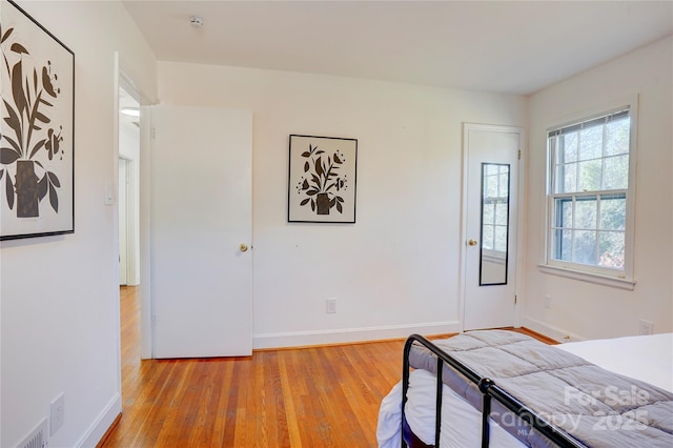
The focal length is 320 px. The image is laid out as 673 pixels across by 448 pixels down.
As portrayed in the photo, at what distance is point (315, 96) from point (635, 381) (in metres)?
2.71

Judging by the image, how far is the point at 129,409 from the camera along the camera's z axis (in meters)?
1.90

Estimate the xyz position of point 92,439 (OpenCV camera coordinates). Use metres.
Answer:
(-1.20, 1.06, 1.56)

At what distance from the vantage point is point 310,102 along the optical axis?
9.29 ft

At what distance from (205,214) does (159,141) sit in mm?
658

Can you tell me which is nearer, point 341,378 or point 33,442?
point 33,442

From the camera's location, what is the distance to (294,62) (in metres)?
2.61

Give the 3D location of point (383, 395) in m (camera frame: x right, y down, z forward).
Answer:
(0.31, 1.12, 2.07)

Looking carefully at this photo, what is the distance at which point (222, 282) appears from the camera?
258 centimetres

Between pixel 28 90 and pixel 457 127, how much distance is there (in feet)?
10.2

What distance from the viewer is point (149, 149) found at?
8.13ft

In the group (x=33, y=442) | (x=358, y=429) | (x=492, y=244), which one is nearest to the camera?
(x=33, y=442)

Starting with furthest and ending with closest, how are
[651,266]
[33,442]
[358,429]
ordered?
1. [651,266]
2. [358,429]
3. [33,442]

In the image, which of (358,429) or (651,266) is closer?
(358,429)

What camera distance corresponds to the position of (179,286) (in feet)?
8.32

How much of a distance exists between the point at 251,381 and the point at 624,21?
11.2 ft

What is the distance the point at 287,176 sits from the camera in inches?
110

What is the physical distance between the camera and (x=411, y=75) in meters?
2.83

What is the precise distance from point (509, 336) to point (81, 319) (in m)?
1.95

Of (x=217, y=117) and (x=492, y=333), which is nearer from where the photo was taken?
(x=492, y=333)

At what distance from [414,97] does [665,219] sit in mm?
2107

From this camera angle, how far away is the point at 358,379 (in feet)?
7.52

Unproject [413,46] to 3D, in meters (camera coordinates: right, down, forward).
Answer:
(0.57, -1.31, 2.35)
